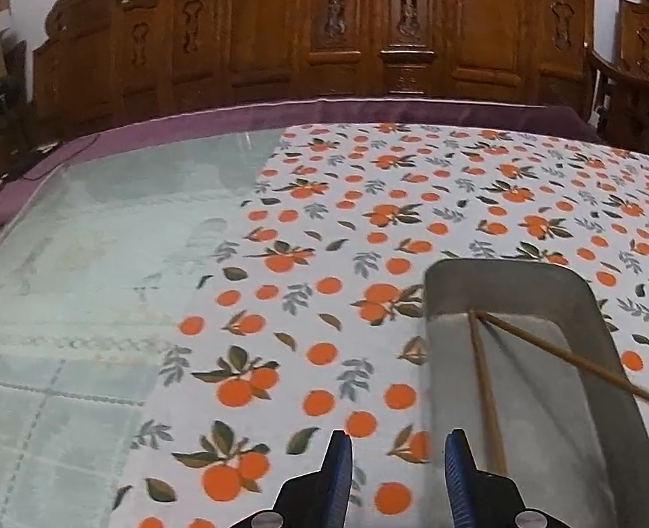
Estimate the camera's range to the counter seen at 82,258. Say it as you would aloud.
Forty-six centimetres

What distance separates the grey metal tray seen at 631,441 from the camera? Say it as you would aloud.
Seventeen centimetres

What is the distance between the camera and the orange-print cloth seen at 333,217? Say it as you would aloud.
Forty-four centimetres

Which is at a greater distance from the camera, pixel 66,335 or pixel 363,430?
Pixel 66,335

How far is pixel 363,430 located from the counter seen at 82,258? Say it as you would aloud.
Forty-one centimetres

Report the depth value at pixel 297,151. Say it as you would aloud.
Sixty centimetres

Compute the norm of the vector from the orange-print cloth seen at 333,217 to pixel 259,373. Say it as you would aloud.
Twenty centimetres

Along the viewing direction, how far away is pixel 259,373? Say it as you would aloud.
Twenty-nine centimetres

